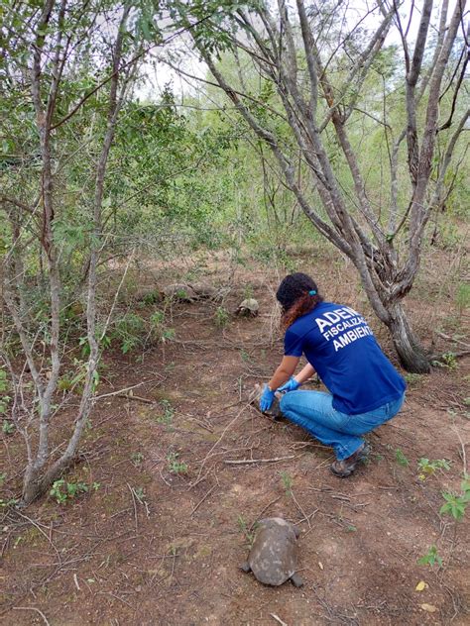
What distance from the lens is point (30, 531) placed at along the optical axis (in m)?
1.85

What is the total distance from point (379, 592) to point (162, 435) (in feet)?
4.66

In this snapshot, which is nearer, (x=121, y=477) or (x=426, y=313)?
(x=121, y=477)

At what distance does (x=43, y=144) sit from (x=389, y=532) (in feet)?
7.41

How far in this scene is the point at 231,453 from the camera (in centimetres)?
238

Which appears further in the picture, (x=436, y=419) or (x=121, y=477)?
(x=436, y=419)

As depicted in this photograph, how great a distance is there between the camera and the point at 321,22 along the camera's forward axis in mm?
2877

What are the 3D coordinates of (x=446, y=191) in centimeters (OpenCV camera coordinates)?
(221, -127, 414)

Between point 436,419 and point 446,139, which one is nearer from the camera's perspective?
point 436,419

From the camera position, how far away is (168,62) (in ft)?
6.34

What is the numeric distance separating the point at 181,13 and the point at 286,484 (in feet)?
6.99

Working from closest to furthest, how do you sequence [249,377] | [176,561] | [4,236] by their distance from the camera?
1. [176,561]
2. [4,236]
3. [249,377]

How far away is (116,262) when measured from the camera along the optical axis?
367cm

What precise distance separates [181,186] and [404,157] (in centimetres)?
400

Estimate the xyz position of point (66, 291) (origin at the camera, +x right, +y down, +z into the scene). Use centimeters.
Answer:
(-138, -17, 326)

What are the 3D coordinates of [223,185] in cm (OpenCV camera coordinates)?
(-12, -129, 402)

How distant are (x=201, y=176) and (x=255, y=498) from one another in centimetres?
269

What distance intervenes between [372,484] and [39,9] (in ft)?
8.50

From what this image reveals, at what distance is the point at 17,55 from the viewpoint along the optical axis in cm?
147

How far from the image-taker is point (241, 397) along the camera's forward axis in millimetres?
2922

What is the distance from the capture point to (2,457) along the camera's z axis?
2297 mm

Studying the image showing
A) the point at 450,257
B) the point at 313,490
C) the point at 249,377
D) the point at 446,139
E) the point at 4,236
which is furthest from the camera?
the point at 446,139

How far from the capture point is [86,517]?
6.37 ft
